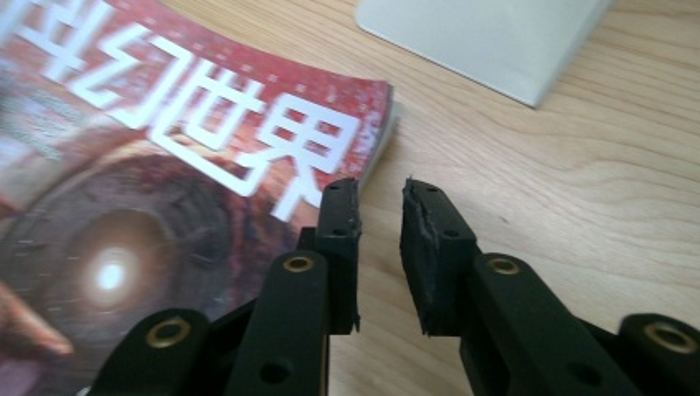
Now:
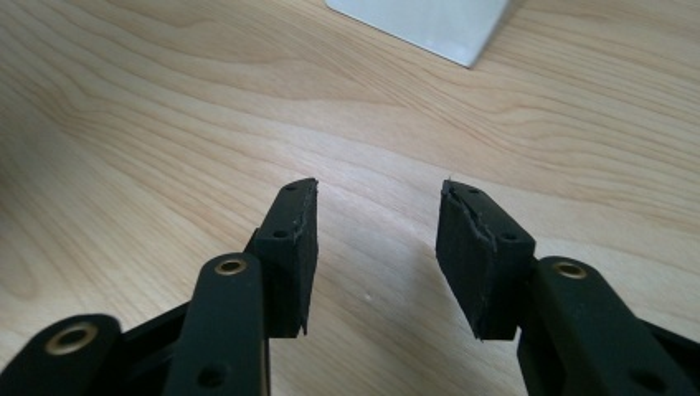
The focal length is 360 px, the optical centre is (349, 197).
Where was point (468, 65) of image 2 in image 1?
[533, 104]
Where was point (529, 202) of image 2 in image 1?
[607, 287]
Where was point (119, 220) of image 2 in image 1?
hidden
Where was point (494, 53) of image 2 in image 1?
[565, 83]
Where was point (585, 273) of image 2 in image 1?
on the gripper
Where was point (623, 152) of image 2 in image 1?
out of view
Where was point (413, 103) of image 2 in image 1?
[470, 161]
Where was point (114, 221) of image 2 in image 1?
hidden
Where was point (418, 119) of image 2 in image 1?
[477, 183]
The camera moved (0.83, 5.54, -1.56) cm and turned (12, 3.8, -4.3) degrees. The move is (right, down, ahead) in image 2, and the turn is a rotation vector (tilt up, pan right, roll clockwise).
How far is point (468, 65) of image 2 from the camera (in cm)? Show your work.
In image 1: (533, 104)
Lens distortion: small
With the camera's turn undone = (533, 104) rotated by (-12, -3.8, 4.3) degrees = (503, 195)
Shift in y = 195 − 65 = 130 px
Pixels from centre = 195 − 197 = -2 px
Depth = (focal length × move down − pixels from centre × move ahead) / shift = (360 × 5.54 − (-2) × (-1.56)) / 130 = (1994.4 − 3.12) / 130 = 1991.28 / 130 = 15.3 cm
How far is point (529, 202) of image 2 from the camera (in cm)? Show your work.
In image 1: (607, 287)
Lens distortion: small
With the camera's turn undone = (607, 287) rotated by (-12, -3.8, 4.3) degrees = (581, 386)
Shift in y = 386 − 202 = 184 px
Pixels from centre = 386 − 197 = 189 px
Depth = (focal length × move down − pixels from centre × move ahead) / shift = (360 × 5.54 − 189 × (-1.56)) / 184 = (1994.4 − (-294.84)) / 184 = 2289.24 / 184 = 12.4 cm
